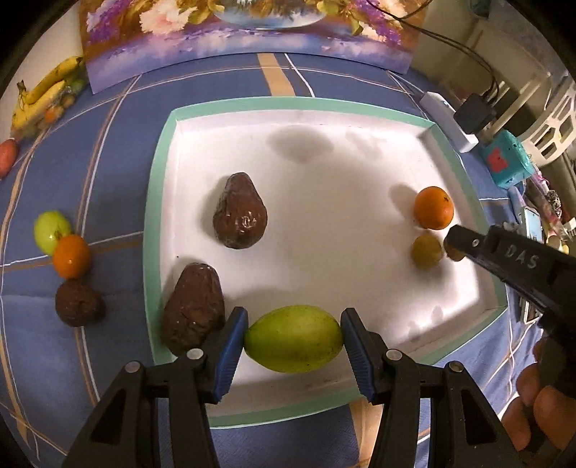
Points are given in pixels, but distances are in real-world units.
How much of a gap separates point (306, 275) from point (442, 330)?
0.132 meters

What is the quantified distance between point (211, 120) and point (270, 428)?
245mm

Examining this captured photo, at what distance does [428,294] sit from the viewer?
0.515ft

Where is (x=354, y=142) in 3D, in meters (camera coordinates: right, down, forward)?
(0.061, -0.109, 0.192)

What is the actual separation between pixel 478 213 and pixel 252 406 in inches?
10.63

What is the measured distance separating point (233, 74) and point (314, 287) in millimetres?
269

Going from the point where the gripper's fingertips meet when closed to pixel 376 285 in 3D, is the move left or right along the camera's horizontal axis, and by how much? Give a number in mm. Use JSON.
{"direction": "right", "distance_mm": 62}

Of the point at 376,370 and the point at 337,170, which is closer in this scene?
the point at 376,370

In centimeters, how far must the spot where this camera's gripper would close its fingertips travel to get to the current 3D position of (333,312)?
3.0

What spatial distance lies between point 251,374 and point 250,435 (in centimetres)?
4.8

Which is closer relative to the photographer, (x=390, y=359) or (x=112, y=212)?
(x=390, y=359)

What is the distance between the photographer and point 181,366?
0.066 m

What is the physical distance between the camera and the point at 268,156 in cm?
17.0

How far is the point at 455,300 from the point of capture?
0.160 metres

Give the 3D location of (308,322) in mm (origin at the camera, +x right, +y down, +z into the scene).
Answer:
(8, 34, 104)

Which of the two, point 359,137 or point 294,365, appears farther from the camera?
point 359,137

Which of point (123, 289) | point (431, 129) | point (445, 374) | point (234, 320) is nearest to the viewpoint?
point (445, 374)

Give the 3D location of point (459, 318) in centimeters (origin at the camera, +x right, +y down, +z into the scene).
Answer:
(15.8, 6.1, 15.6)

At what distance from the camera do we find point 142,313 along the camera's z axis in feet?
0.401

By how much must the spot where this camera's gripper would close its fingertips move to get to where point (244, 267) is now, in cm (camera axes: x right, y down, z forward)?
(-3.0, -2.6, 1.0)

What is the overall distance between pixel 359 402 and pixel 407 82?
474 mm

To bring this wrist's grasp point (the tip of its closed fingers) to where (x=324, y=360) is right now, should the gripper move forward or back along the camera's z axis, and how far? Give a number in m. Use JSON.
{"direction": "back", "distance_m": 0.028}

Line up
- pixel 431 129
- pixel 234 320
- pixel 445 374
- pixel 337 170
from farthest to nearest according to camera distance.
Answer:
pixel 431 129
pixel 337 170
pixel 234 320
pixel 445 374

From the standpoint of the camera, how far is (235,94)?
188 millimetres

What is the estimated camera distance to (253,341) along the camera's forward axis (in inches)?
4.04

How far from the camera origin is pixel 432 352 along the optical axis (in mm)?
129

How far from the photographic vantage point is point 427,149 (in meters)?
0.214
